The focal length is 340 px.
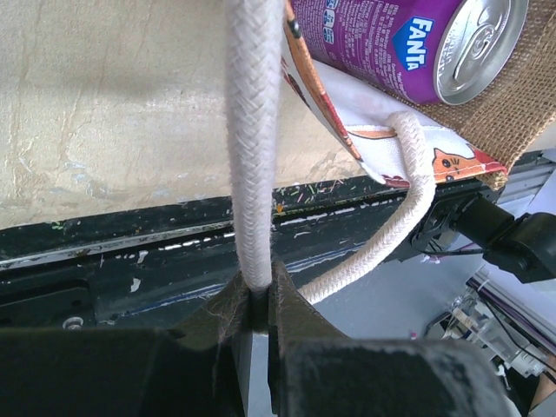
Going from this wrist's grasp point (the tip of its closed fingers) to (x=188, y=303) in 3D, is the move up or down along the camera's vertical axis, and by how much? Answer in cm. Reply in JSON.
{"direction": "down", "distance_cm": 6.1}

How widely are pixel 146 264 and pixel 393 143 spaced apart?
0.212 meters

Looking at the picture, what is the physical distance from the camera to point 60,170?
195mm

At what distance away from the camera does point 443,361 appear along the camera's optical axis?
33 millimetres

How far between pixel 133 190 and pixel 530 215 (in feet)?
1.601

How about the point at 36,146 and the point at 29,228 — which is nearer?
the point at 36,146

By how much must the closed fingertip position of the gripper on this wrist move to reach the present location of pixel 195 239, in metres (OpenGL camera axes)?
(-0.064, 0.002, -0.133)

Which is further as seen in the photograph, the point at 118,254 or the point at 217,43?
the point at 118,254

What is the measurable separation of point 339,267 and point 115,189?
0.156 m

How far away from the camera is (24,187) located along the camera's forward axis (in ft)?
0.625

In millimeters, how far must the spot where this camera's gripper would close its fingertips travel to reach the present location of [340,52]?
119

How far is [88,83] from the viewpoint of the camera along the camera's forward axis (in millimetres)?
177

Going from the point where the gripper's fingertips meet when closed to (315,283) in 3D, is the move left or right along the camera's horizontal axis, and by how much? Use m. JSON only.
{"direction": "right", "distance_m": 0.023}

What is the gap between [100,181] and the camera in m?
0.212

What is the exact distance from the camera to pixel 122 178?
218 millimetres

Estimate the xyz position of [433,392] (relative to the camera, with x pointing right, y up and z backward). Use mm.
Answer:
(14, -17, -31)

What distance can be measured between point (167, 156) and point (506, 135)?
0.193 meters

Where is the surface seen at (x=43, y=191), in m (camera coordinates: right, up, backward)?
(-0.141, 0.012, -0.198)

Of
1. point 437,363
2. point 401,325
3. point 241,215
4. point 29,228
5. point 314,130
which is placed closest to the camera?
point 437,363

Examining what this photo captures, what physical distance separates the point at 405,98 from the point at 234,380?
5.97 inches

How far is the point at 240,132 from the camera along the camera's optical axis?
0.072 meters

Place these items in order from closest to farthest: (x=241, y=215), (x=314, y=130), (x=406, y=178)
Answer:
(x=241, y=215) → (x=406, y=178) → (x=314, y=130)

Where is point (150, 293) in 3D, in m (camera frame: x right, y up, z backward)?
(-0.111, -0.069, -0.284)

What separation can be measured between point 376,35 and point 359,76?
28 millimetres

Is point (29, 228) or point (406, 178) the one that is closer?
point (406, 178)

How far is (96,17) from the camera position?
0.163 metres

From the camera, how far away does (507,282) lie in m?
0.740
